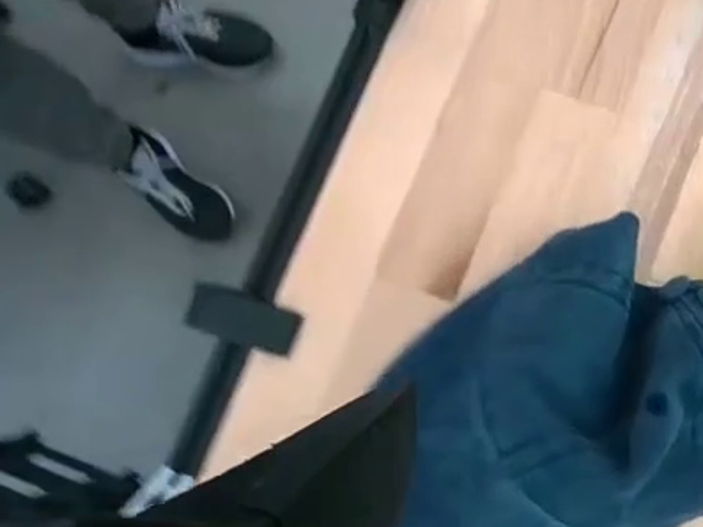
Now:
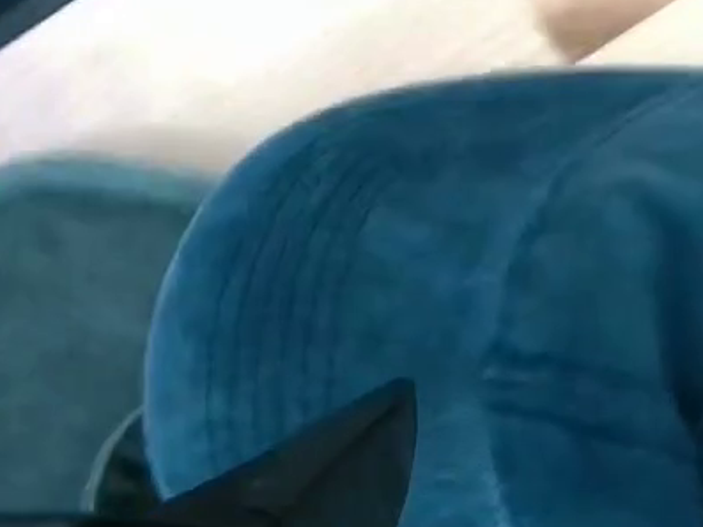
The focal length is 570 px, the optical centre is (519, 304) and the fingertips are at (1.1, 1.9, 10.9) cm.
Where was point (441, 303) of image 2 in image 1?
[471, 452]
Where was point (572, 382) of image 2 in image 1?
[531, 448]
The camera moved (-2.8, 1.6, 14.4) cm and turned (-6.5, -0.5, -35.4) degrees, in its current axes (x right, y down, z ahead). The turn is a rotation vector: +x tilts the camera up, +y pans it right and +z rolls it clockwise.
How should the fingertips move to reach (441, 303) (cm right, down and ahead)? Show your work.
Match in image 1: (471, 452)
Lens distortion: small
Corrected for the turn = (471, 452) rotated by (6.5, 0.5, 35.4) degrees = (420, 336)
Disparity in y = 336 - 303 = 33 px
Pixels from centre = 336 - 304 = 32 px
Depth = (focal length * move down - pixels from centre * move ahead) / disparity = (570 * 1.6 - 32 * 14.4) / 33 = (912 - 460.8) / 33 = 451.2 / 33 = 13.7 cm
Right of the camera = (x - centre x) * depth / focal length = (441 - 519) * 13.7 / 570 = -1.9 cm
Down from the camera = (y - centre y) * depth / focal length = (303 - 304) * 13.7 / 570 = 0.0 cm
Offset = (right, down, depth) - fingertips = (-1.9, 0.0, 13.7) - (1.1, 1.9, 10.9) = (-3.0, -1.9, 2.8) cm
Between the fingers? no
